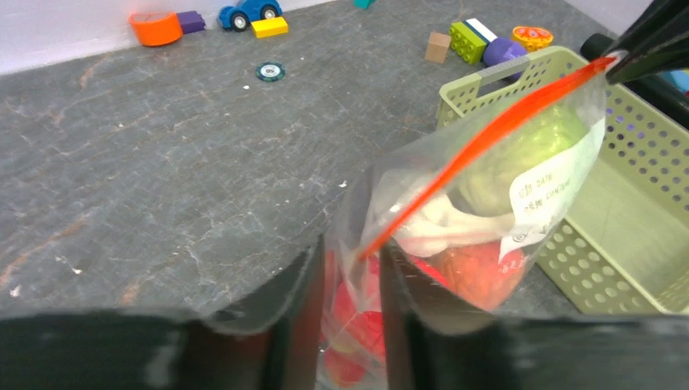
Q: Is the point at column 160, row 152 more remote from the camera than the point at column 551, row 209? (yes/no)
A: Yes.
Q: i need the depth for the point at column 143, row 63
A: 514 millimeters.
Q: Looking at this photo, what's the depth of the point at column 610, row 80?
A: 251 millimeters.
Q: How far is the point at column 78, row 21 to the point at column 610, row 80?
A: 623 millimeters.
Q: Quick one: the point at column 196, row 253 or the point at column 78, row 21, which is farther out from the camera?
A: The point at column 78, row 21.
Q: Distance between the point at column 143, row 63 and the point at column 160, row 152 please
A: 171 millimeters.
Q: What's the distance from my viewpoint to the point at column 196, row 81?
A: 499 millimeters.
